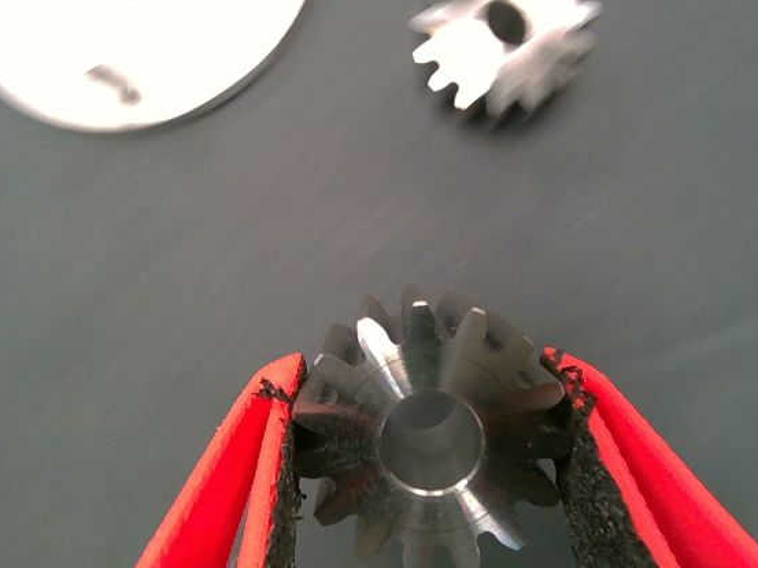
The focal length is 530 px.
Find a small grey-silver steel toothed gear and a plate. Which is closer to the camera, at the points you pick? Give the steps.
Small grey-silver steel toothed gear: pixel (431, 438), depth ≈ 8.0 cm
Plate: pixel (122, 14), depth ≈ 18.8 cm
Depths: 8.0 < 18.8
Closer: small grey-silver steel toothed gear
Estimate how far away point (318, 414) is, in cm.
7.8
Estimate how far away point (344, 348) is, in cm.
8.6
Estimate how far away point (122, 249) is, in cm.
19.1
